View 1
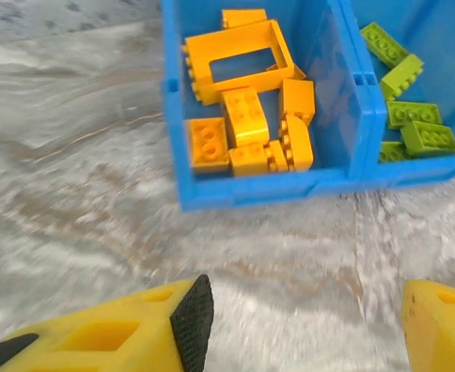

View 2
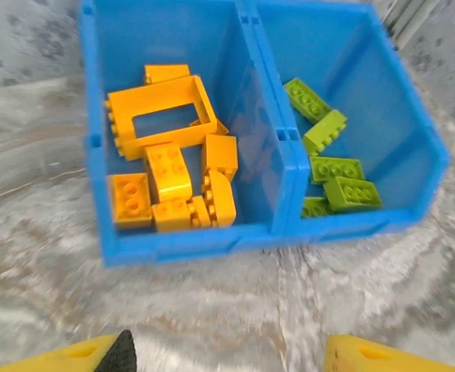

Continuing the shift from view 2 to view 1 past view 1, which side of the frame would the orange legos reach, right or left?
right
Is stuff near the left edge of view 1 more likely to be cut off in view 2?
yes
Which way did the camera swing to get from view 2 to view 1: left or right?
left
